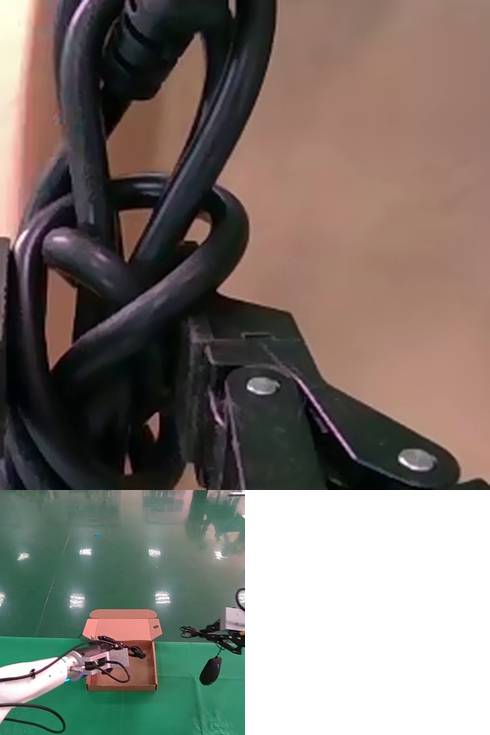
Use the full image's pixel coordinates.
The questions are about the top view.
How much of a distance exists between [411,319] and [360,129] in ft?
0.175

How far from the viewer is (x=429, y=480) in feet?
0.366

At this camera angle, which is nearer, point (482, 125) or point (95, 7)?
point (95, 7)

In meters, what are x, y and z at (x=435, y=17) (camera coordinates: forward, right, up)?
(0.250, 0.048, 0.059)

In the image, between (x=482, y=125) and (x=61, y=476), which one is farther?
(x=482, y=125)

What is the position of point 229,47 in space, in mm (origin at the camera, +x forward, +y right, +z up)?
(139, -3, 30)

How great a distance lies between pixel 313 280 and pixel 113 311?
0.118 metres

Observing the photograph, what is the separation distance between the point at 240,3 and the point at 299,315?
5.27 inches

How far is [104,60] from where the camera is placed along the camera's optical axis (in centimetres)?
14.8

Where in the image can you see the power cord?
[131,356]

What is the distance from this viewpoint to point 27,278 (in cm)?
14.8

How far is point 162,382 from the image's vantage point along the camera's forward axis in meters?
0.150

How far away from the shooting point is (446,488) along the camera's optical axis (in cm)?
11.2

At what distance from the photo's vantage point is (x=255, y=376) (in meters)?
0.125

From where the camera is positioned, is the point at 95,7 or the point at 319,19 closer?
the point at 95,7

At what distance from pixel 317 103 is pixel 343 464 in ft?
0.526

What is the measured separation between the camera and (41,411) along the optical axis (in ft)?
0.462

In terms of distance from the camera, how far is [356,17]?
26.0 centimetres
